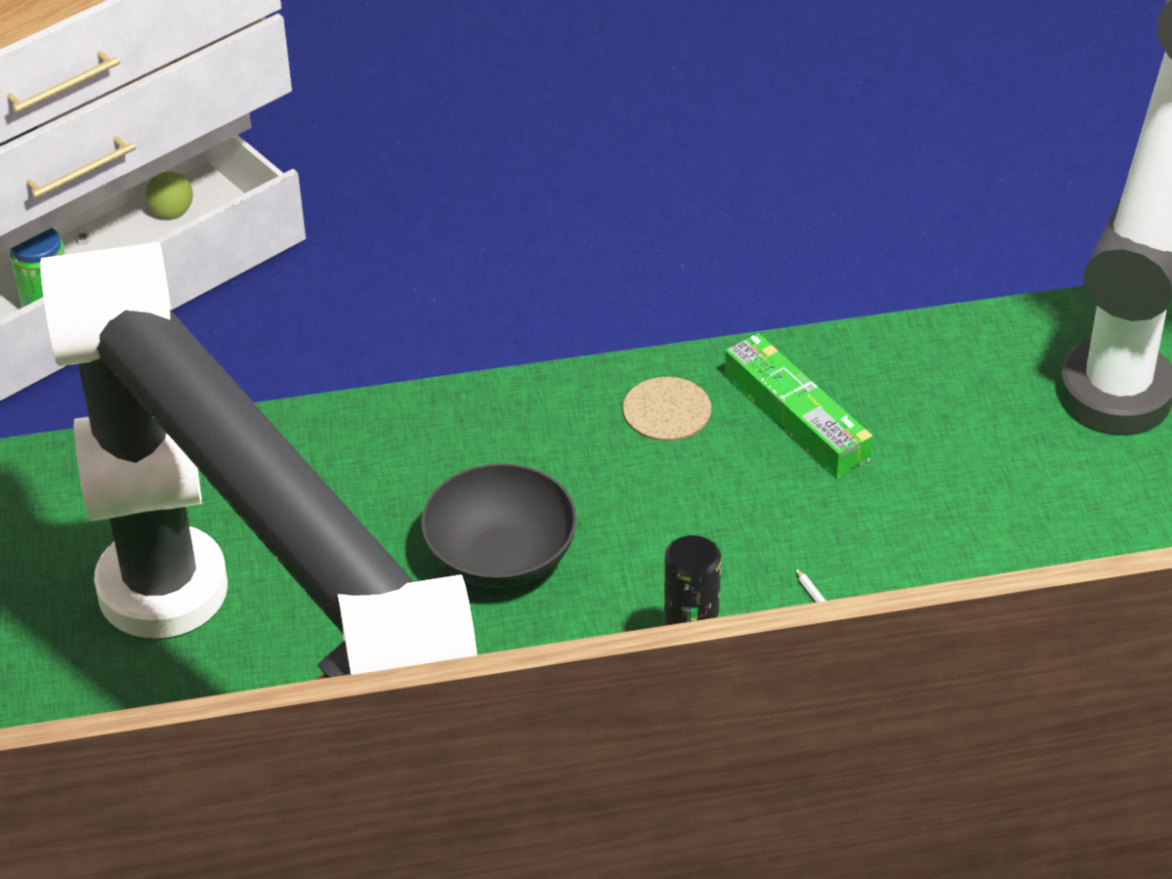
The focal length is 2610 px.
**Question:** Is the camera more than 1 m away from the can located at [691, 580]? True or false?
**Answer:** True.

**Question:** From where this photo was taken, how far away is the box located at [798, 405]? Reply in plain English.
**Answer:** 2.72 m.

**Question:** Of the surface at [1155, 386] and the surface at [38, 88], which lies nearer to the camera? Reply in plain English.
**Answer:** The closer one is the surface at [1155, 386].

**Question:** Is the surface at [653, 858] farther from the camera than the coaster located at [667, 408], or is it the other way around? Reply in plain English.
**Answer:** The coaster located at [667, 408] is the farther one.

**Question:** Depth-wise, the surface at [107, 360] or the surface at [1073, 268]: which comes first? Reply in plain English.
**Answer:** I'd say the surface at [107, 360].

